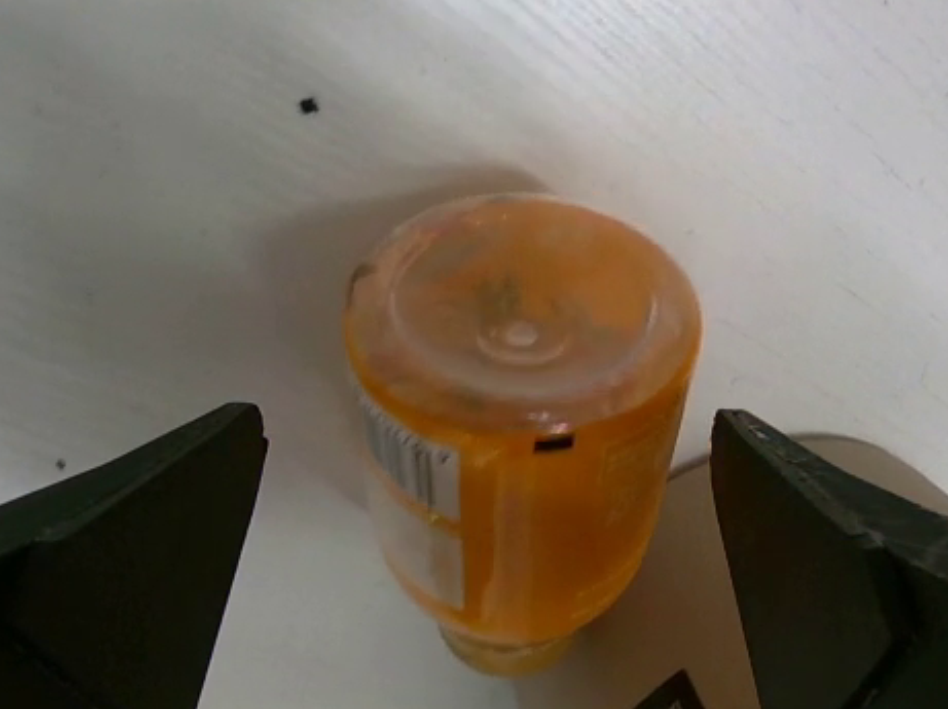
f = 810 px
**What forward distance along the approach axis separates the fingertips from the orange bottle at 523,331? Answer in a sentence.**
The axial distance from the jaws to the orange bottle at 523,331 is 6 millimetres.

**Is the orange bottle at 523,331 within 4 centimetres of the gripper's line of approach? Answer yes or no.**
Yes.

